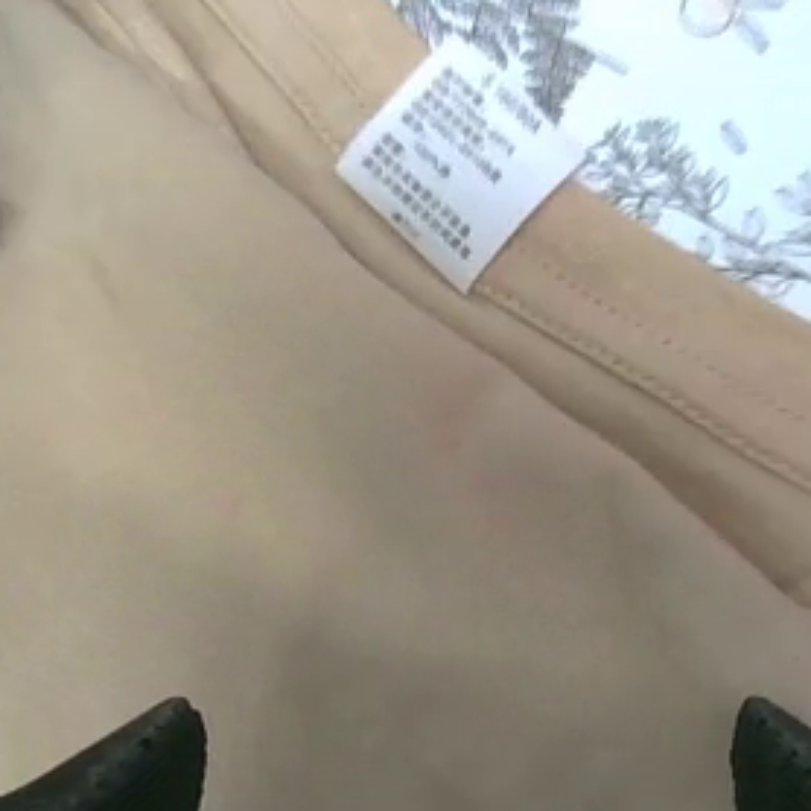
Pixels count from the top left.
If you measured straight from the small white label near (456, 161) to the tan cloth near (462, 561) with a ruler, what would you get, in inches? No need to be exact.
It comes to 3 in.
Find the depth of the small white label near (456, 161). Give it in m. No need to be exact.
About 0.19 m.
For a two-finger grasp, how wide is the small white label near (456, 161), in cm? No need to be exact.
3 cm
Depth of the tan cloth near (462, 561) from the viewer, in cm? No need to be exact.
That's 17 cm.
